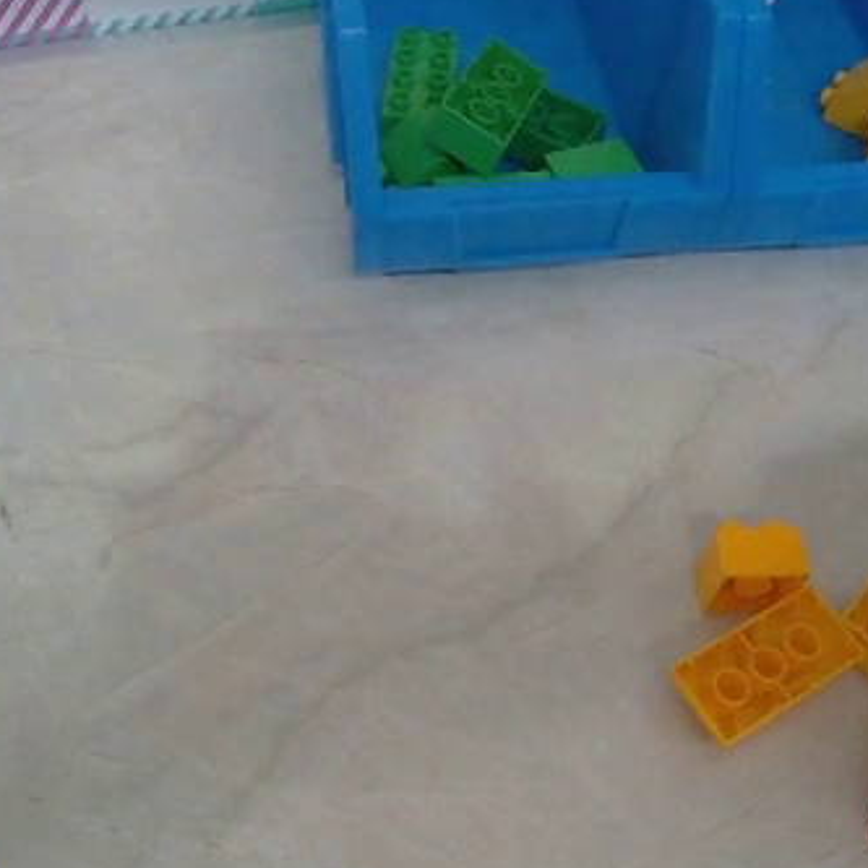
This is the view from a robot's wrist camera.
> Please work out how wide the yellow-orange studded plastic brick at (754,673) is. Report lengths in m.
~0.030 meters.
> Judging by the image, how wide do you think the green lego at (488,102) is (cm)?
~3.4 centimeters.
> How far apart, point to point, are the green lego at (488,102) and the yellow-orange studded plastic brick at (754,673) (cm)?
~26.2 centimeters.
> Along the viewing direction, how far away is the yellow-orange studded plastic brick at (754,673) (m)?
~0.349 meters.
